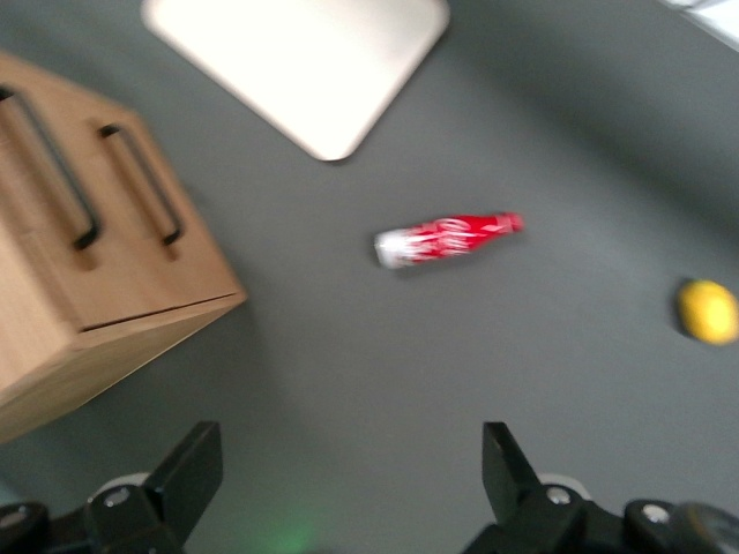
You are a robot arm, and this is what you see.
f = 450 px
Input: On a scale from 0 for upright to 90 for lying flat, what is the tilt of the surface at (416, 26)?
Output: ~90°.
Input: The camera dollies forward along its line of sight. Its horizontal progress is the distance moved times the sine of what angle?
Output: ~9°.
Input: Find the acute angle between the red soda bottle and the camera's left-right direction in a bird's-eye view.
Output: ~13°.
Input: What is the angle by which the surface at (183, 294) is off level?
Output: ~89°.
